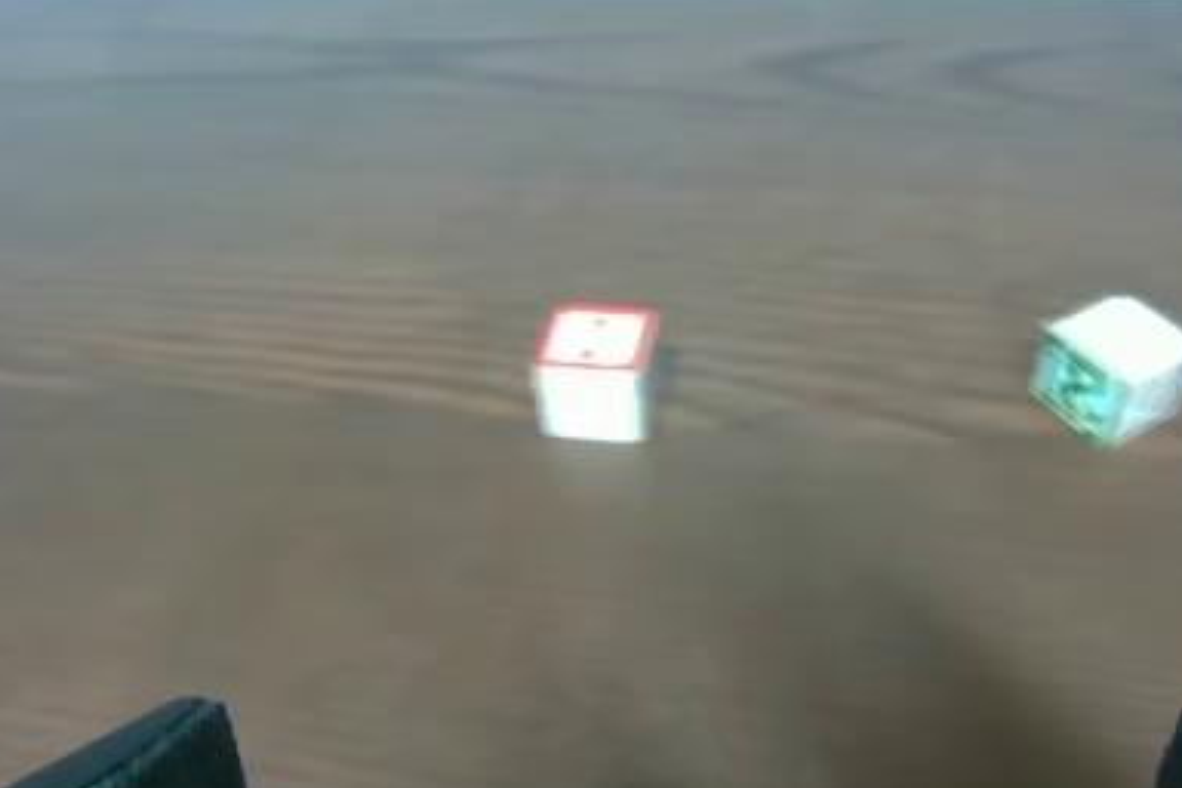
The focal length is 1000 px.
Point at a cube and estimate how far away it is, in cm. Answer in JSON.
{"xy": [1118, 355], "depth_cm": 29.3}
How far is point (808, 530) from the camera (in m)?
0.290
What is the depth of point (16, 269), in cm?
40.0
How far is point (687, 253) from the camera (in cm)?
38.9
